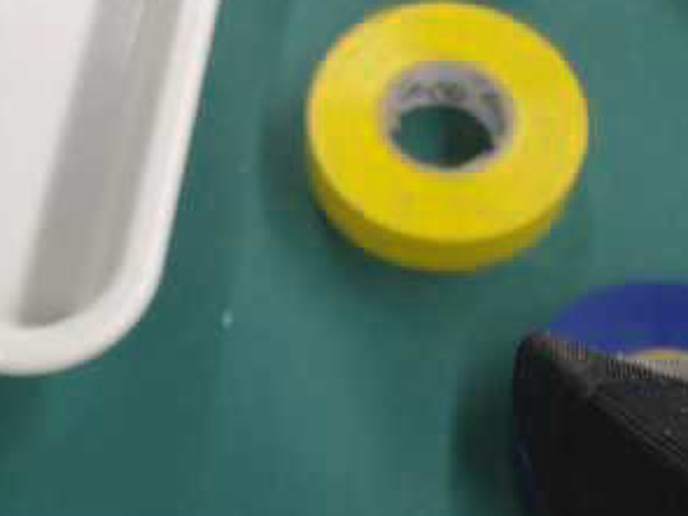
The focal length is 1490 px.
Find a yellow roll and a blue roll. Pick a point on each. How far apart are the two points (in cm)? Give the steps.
Yellow roll: at (420, 54), depth ~ 40.2 cm
Blue roll: at (649, 323), depth ~ 36.9 cm
Offset in the image plane ~ 8.9 cm
Depth offset = 40.2 - 36.9 = 3.3 cm
Total distance = sqrt(offset in the image plane**2 + depth offset**2) = sqrt(8.9**2 + 3.3**2) = 9.5 cm
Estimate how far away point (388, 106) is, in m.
0.40
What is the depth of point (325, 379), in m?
0.38
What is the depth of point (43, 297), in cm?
38.9
